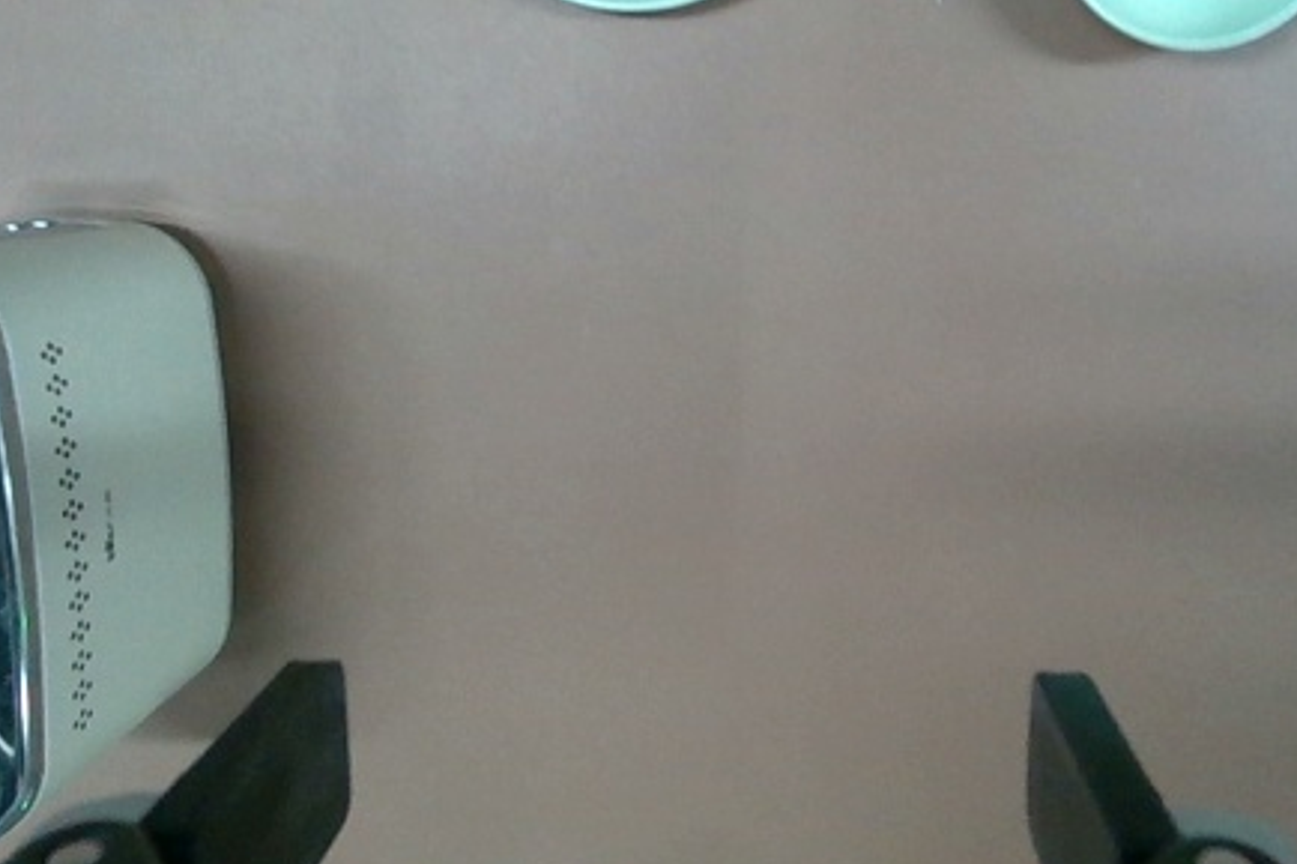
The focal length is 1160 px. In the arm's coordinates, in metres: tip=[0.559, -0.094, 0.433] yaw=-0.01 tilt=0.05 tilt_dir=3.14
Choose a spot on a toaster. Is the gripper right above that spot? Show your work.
Toaster: at (13, 432)
Where the gripper would land: (788, 342)
Error right in the image ≈ -0.297 m
Error up in the image ≈ -0.010 m
Image right, in the arm's axes = (cos(yaw), sin(yaw)) = (cos(-0.01), sin(-0.01)) = (1.000, -0.010)
Image up, in the arm's axes = (-sin(yaw), cos(yaw)) = (0.010, 1.000)
Move = error right · image right + error up · image up = -0.297 · (1.000, -0.010) + (-0.010) · (0.010, 1.000) = (-0.297, -0.007) m
Goal = tip + move = (0.559, -0.094) + (-0.297, -0.007) = (0.262, -0.101) m
Distance to move = √((-0.297)² + (-0.007)²) = 0.297 m
Lined up (within 0.02 m)? 0.297 ≥ 0.02, so no
